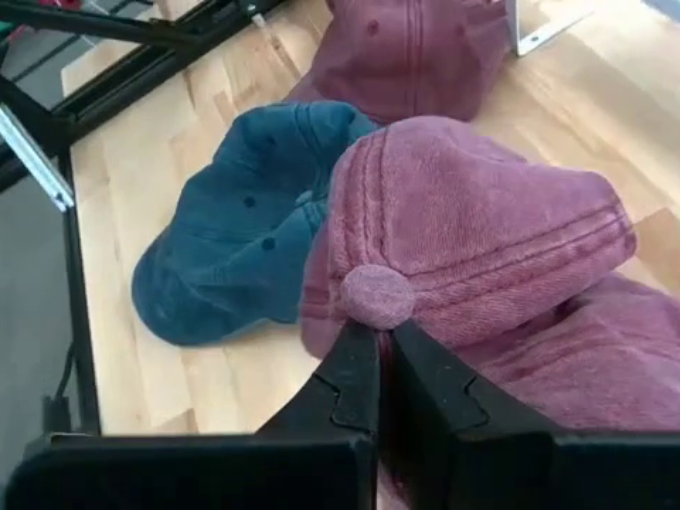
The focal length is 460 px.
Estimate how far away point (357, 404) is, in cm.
6.5
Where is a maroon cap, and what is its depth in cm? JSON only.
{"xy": [473, 240], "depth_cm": 11.3}
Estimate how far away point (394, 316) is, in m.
0.095
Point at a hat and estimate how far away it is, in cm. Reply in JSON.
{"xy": [218, 268], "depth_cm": 33.4}
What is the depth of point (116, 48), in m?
0.679
